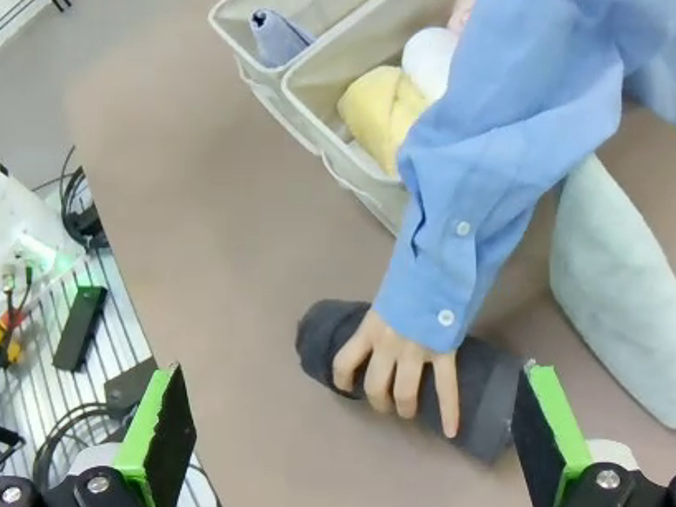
[request] i need the depth for the dark grey roll at pixel (488, 405)
No need to be exact. Spell it out.
[reply] forty-three centimetres
[request] Which of the pale teal cone at pixel (628, 294) and the yellow roll at pixel (380, 114) is at the greater distance from the camera?
[reply] the yellow roll
[request] At what distance from the camera does the upright periwinkle-blue cone towel at pixel (276, 37) appear? No need to be exact. Spell it out.
[reply] sixty-seven centimetres
[request] Given point (253, 359) and point (273, 492), return the one closer to the camera.
[reply] point (273, 492)
